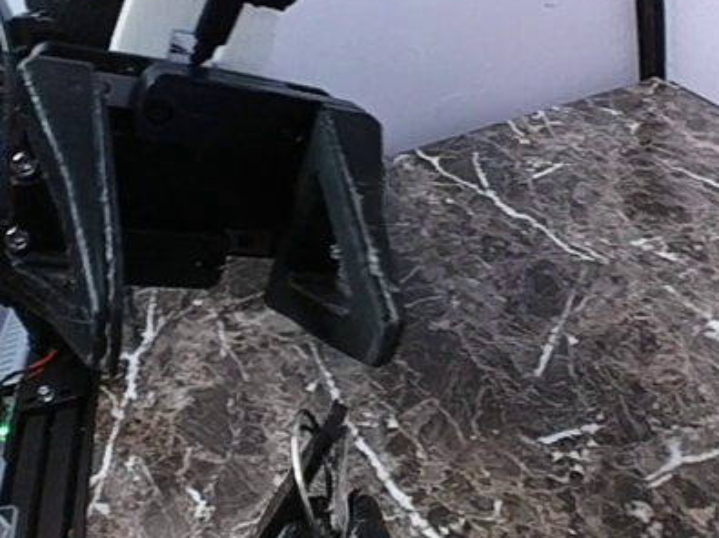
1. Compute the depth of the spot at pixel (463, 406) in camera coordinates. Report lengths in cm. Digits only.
40.2
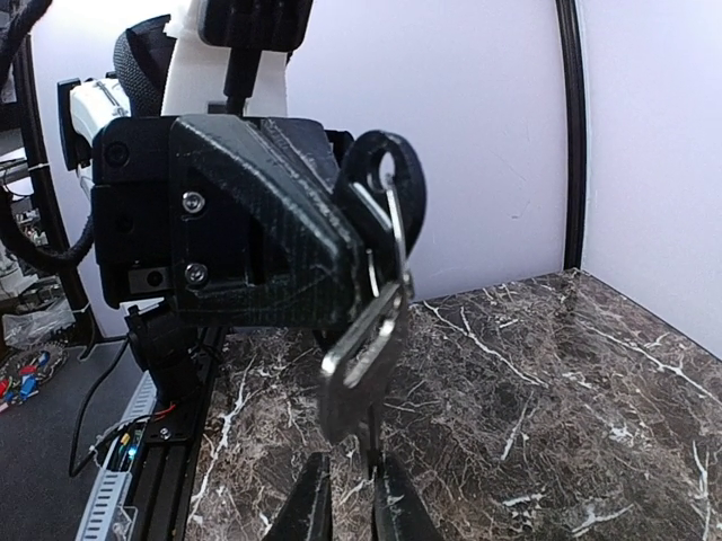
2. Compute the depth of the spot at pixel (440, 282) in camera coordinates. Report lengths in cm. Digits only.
73.3
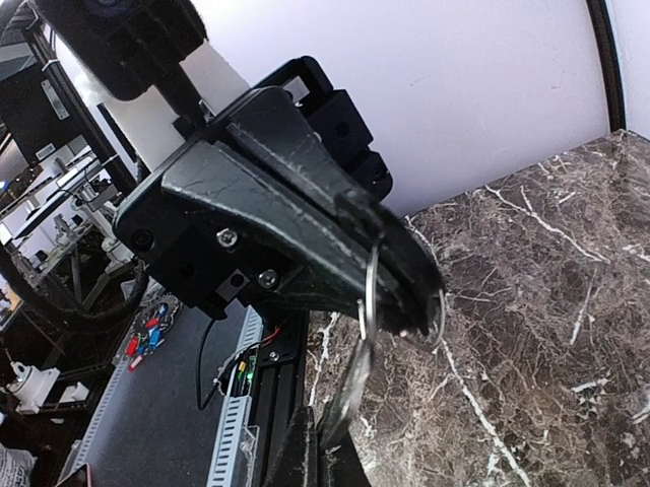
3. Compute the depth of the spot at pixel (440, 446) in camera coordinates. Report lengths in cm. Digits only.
28.2
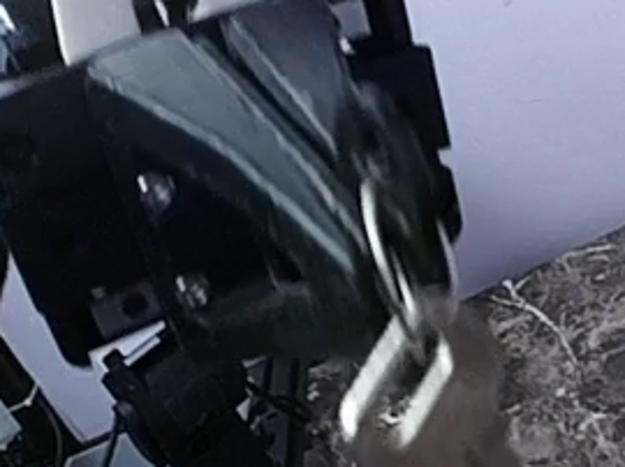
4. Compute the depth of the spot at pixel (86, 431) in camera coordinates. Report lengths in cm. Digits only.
78.7
